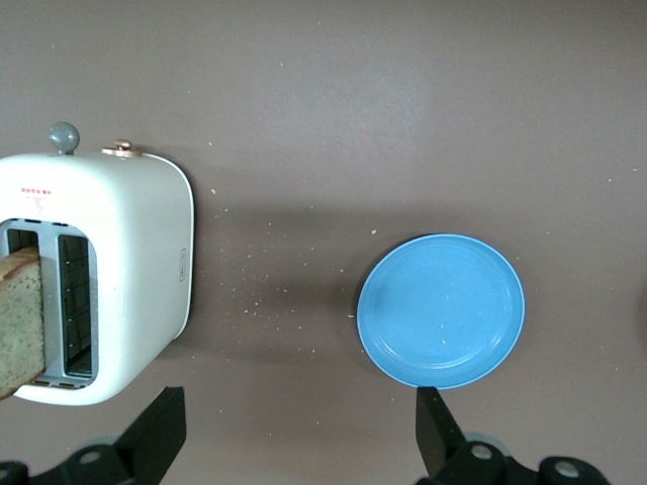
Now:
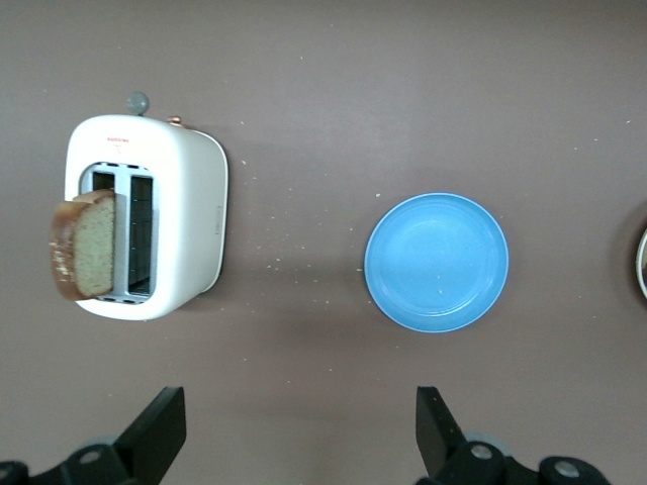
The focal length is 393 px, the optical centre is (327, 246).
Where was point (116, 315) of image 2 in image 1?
[53, 400]
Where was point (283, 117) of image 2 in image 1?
[260, 138]
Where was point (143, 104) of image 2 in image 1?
[71, 138]
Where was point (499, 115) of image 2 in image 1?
[522, 139]
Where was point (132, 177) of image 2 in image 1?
[61, 236]
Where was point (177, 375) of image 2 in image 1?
hidden
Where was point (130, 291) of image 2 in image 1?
[68, 371]
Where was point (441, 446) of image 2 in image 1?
on the gripper
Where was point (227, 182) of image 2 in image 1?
[194, 215]
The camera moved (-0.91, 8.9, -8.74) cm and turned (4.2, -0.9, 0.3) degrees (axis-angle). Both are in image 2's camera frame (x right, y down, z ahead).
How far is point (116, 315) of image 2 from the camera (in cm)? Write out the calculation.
In image 1: (53, 400)
Lens distortion: small
With the camera's turn undone = (53, 400) rotated by (-4.2, 0.9, -0.3) degrees = (54, 434)
Disparity in y = 434 - 315 = 119 px
Pixels from centre = 434 - 246 = 188 px
Depth = (focal length * move down - pixels from centre * move ahead) / disparity = (393 * 8.9 - 188 * (-8.74)) / 119 = (3497.7 - (-1643.12)) / 119 = 5140.82 / 119 = 43.2 cm
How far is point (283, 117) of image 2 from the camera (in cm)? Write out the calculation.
In image 1: (260, 138)
Lens distortion: small
With the camera's turn undone = (260, 138) rotated by (-4.2, 0.9, -0.3) degrees = (267, 169)
Disparity in y = 169 - 117 = 52 px
Pixels from centre = 169 - 246 = -77 px
Depth = (focal length * move down - pixels from centre * move ahead) / disparity = (393 * 8.9 - (-77) * (-8.74)) / 52 = (3497.7 - 672.98) / 52 = 2824.72 / 52 = 54.3 cm
